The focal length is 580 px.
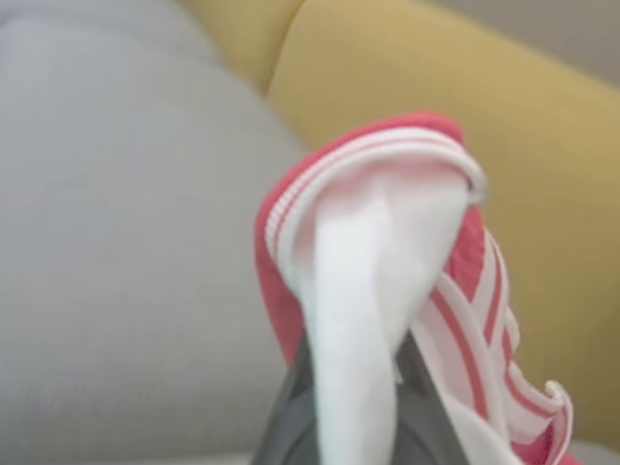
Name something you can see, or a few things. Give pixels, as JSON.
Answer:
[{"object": "garment", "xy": [379, 177]}]

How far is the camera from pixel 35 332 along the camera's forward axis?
466 mm

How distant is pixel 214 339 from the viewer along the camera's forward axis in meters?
0.524

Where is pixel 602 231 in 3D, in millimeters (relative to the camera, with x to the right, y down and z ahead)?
(333, -2, 637)

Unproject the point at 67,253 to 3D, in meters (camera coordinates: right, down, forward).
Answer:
(-0.222, 0.020, 0.550)

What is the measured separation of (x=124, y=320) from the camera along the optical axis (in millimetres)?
500

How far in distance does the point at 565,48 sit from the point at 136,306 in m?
0.978

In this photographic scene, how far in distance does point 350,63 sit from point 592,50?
1.509 ft

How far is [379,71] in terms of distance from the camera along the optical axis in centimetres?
109.6

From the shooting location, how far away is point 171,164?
77.3cm

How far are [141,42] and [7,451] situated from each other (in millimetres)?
1064

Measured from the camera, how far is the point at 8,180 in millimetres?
652

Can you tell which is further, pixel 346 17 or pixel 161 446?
pixel 346 17

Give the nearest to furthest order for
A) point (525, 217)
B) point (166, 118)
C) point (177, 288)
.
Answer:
point (177, 288) → point (525, 217) → point (166, 118)

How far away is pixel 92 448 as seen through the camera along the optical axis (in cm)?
44.2

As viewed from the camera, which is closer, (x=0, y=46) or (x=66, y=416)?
(x=66, y=416)

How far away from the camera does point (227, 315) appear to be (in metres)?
0.551

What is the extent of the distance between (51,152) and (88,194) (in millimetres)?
109
